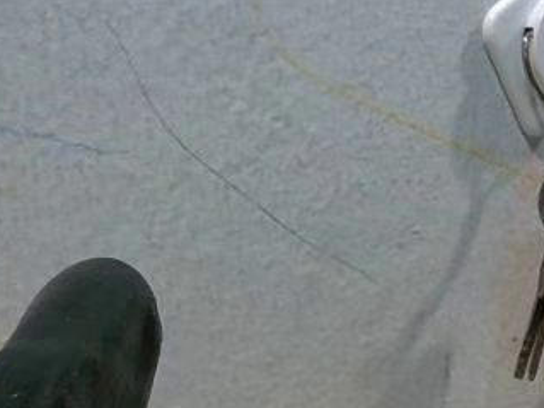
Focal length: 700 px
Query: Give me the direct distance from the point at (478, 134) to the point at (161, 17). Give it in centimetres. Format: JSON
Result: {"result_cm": 9.6}
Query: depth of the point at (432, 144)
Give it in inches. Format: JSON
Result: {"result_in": 7.8}
